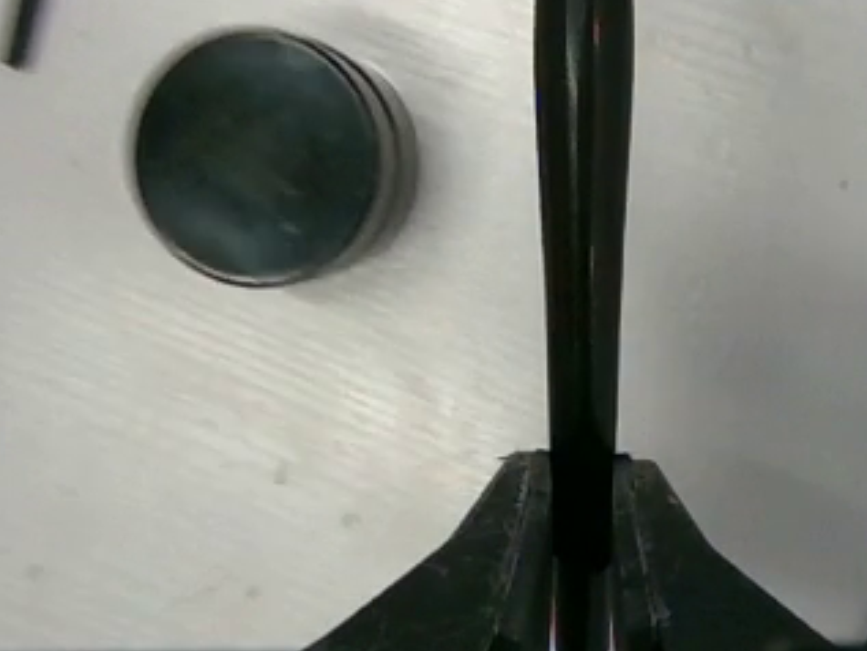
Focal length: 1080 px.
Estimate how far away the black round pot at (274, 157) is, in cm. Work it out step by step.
Physical span ≈ 4.3 cm
Edge pixels: (274, 31), (274, 285)
Span in the image = 285 - 31 = 254 px
Distance = focal length × physical span / span in the image = 1080 × 4.3 / 254 = 18.3 cm
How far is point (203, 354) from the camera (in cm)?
22.2
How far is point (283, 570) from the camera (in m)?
0.227
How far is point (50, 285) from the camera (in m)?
0.222
